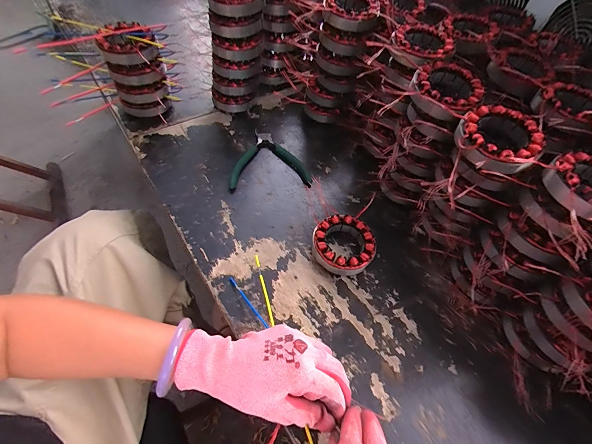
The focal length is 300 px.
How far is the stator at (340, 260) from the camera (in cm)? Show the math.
Edge pixels: (312, 245), (376, 246)
Physical size across the line of sight: about 9.1 cm
Apparent size = sqrt((376 - 312)^2 + (246 - 245)^2) = 64 px
Depth = focal length * physical size / apparent size = 300 * 9.1 / 64 = 42.7 cm
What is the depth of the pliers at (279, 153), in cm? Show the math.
Edge pixels: (229, 180), (312, 180)
Physical size across the line of sight: about 14.6 cm
Apparent size = 312 - 229 = 83 px
Depth = focal length * physical size / apparent size = 300 * 14.6 / 83 = 52.8 cm
